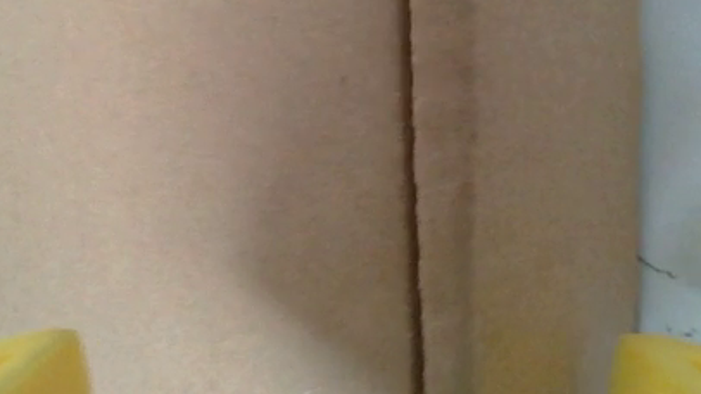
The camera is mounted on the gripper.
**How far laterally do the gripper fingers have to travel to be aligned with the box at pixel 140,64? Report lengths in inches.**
1.4 inches to the left or so.

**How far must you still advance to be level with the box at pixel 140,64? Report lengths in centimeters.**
Roughly 4.0 centimeters.

